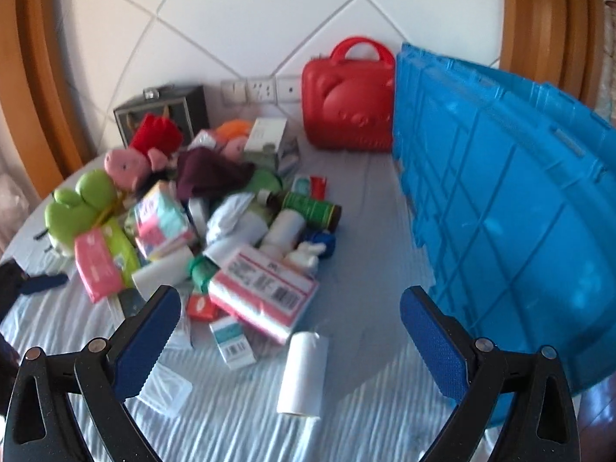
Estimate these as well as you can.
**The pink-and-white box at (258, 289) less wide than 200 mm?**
Yes.

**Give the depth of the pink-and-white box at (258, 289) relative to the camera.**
0.317 m.

